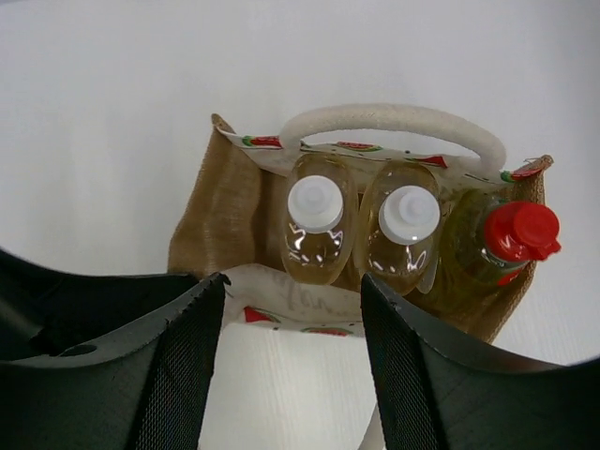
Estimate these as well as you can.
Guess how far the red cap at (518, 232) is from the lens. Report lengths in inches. It's roughly 7.0 in from the lens.
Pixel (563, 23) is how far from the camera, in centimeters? I'd say 40.4 cm.
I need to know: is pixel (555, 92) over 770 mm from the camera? no
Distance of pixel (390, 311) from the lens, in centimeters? Looks like 10.2 cm.
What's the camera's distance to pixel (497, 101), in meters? Roughly 0.394 m.
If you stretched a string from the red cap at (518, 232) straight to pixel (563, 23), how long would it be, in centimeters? Around 37.1 cm, point to point.
